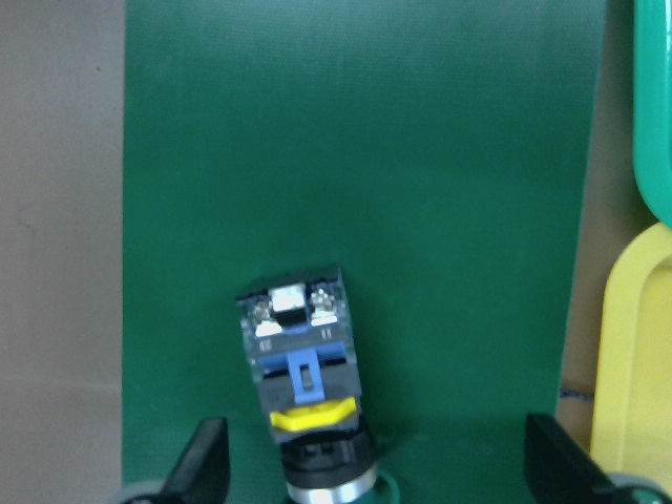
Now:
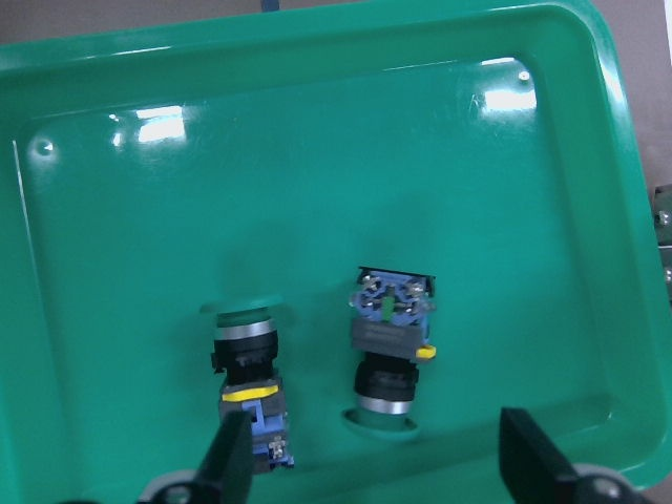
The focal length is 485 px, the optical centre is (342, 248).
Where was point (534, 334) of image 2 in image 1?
out of view
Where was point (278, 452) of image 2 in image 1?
out of view
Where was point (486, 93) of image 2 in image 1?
out of view
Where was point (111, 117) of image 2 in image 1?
out of view
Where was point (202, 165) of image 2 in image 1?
out of view
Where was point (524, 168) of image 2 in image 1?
out of view
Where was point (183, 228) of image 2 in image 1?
out of view
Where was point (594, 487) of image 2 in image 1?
on the gripper
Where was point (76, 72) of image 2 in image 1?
out of view
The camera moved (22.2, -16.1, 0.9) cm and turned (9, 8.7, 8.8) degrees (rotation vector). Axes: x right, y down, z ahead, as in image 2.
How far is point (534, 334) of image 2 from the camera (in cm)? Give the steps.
Same point in image 1: out of view, so can't triangulate
Depth ≈ 26.6 cm
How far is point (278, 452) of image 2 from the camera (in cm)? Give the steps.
Same point in image 1: out of view, so can't triangulate
Depth ≈ 21.2 cm
